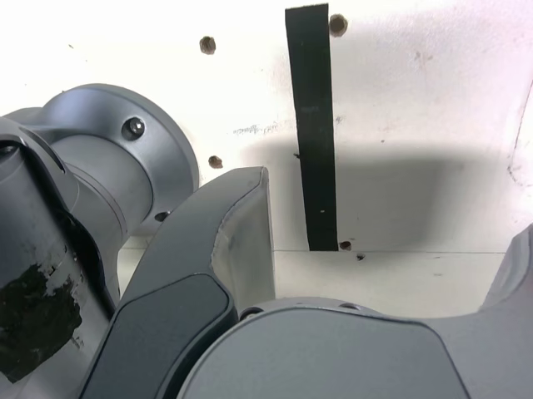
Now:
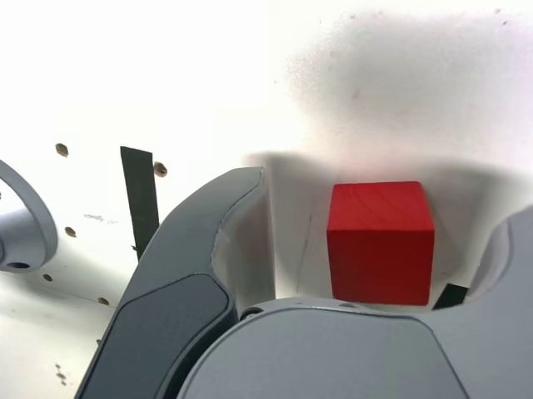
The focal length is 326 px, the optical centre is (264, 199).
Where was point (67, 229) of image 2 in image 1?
[211, 159]
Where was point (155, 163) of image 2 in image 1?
[331, 18]
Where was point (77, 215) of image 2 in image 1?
[225, 135]
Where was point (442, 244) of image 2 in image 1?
out of view
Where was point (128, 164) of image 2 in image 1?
[294, 31]
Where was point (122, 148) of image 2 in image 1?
[287, 11]
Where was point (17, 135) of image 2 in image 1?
[149, 46]
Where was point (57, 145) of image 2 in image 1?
[202, 41]
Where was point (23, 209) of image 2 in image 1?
[166, 141]
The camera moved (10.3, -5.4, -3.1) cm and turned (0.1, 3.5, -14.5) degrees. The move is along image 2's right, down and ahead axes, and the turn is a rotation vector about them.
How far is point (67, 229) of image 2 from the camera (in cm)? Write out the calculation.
In image 1: (211, 159)
Lens distortion: small
With the camera's turn undone = (211, 159) rotated by (-0.1, -3.5, 14.5) degrees = (202, 144)
Disparity in x = 202 - 67 = 135 px
Pixels from centre = 202 - 264 = -62 px
Depth = (focal length * move right - pixels from centre * move ahead) / disparity = (326 * 10.3 - (-62) * (-3.1)) / 135 = (3357.8 - 192.2) / 135 = 3165.6 / 135 = 23.4 cm
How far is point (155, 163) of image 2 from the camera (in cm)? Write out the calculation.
In image 1: (331, 18)
Lens distortion: small
With the camera's turn undone = (331, 18) rotated by (-0.1, -3.5, 14.5) degrees = (353, 41)
Disparity in x = 353 - 155 = 198 px
Pixels from centre = 353 - 264 = 89 px
Depth = (focal length * move right - pixels from centre * move ahead) / disparity = (326 * 10.3 - 89 * (-3.1)) / 198 = (3357.8 - (-275.9)) / 198 = 3633.7 / 198 = 18.4 cm
